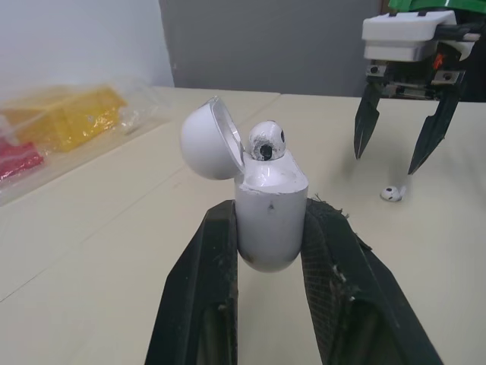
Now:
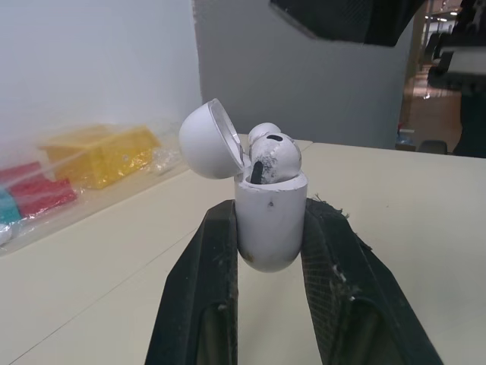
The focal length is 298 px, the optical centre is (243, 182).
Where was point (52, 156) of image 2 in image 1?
[12, 119]
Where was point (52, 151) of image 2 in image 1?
[10, 115]
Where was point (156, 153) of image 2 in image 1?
[120, 112]
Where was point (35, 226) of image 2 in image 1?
[2, 189]
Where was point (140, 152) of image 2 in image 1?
[104, 111]
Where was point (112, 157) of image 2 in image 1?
[74, 118]
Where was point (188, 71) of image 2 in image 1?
[150, 25]
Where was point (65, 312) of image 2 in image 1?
[39, 263]
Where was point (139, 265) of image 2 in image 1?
[108, 217]
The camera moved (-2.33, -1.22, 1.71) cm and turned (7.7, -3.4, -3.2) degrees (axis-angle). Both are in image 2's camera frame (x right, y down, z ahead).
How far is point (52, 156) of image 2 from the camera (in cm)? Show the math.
Match in image 1: (12, 119)
Lens distortion: small
Corrected for the turn = (12, 119) rotated by (-7.7, 3.4, 3.2) degrees = (46, 150)
Parallax in x = 46 - 52 = -6 px, too small to triangulate
Estimated depth: about 48.1 cm
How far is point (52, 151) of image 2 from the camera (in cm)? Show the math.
Match in image 1: (10, 115)
Lens distortion: small
Corrected for the turn = (10, 115) rotated by (-7.7, 3.4, 3.2) degrees = (45, 146)
Parallax in x = 45 - 52 = -7 px, too small to triangulate
Estimated depth: about 48.3 cm
